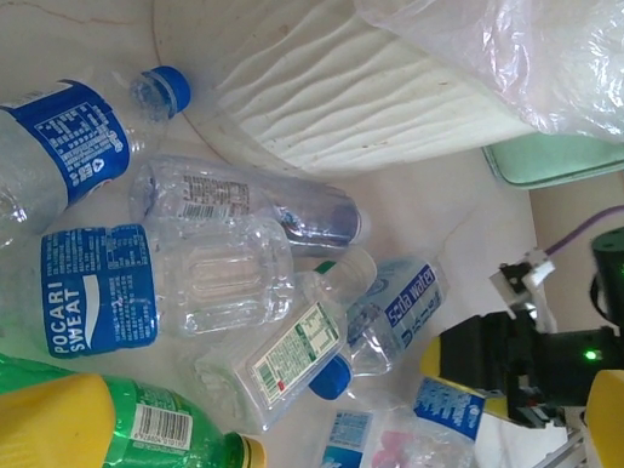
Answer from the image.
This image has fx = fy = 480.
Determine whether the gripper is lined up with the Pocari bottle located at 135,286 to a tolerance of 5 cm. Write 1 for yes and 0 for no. 0
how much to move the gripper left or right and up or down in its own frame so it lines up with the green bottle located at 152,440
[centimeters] To line the gripper up with the green bottle located at 152,440 in its own frame, it should move 9.0 cm left and 11.6 cm down.
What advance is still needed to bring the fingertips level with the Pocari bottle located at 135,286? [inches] 4.5 in or so.
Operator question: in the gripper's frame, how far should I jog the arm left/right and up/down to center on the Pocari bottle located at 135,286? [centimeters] The gripper should go 9.7 cm left and 5.1 cm down.
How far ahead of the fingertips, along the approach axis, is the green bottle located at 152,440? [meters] Around 0.084 m forward.
